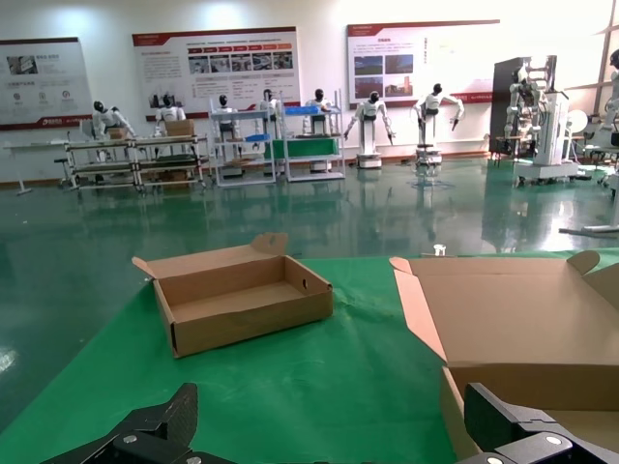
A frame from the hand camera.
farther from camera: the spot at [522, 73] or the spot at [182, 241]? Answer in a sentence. The spot at [522, 73] is further.
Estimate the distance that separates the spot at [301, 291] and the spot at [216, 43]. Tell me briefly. Looks like 5.44 metres.
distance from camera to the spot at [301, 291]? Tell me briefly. Depth: 0.71 metres.
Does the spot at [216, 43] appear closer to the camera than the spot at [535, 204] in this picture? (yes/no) No.
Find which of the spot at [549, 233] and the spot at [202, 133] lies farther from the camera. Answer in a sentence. My answer is the spot at [202, 133].
